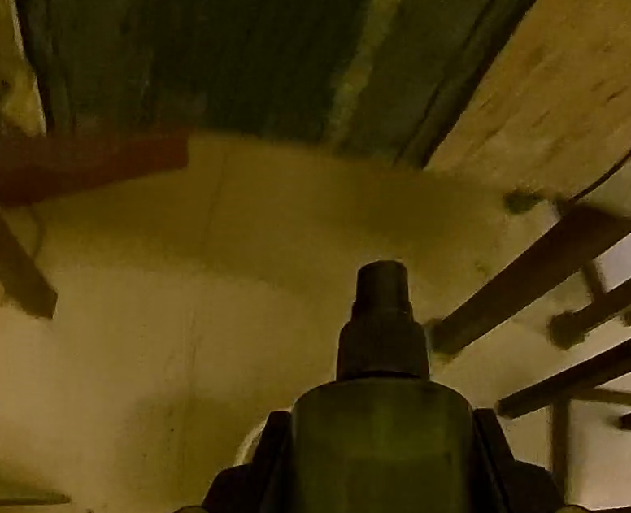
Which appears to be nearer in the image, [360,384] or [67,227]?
[360,384]

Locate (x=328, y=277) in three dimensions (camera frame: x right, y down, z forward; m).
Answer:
(0.019, 0.032, 0.773)

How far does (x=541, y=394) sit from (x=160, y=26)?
2.149 ft

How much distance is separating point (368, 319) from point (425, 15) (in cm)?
16.1

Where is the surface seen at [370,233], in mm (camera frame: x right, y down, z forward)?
(90, -38, 826)

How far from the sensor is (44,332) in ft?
2.094

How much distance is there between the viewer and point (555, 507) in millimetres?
72

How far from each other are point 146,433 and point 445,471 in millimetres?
615

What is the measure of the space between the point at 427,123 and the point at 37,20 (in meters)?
0.217

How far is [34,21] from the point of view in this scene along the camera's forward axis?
0.196 m

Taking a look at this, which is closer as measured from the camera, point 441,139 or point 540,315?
point 441,139

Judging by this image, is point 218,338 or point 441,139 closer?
point 441,139

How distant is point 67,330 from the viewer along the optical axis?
0.648 m

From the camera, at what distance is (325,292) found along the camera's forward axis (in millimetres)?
761

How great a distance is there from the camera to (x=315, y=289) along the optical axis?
0.759 meters

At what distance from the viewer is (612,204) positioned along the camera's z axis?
0.336 metres

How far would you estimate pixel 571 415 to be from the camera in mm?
585

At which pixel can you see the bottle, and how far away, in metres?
(383, 508), 0.078 metres
